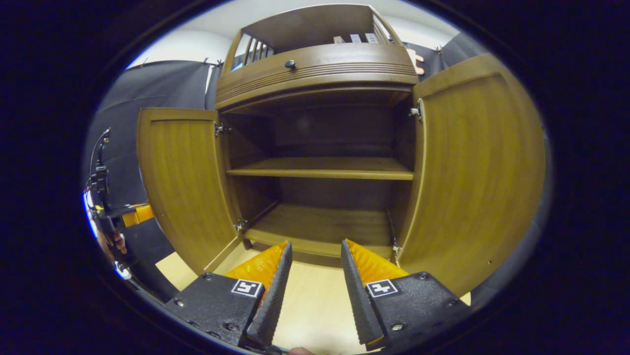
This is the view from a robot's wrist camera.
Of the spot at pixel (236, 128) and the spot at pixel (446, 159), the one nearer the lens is the spot at pixel (446, 159).
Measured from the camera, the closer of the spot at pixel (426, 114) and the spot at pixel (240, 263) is the spot at pixel (426, 114).
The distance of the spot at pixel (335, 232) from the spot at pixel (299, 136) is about 44.0 centimeters.
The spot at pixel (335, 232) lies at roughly 54.3 centimeters from the camera.
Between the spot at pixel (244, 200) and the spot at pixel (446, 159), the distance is 59.3 centimeters.
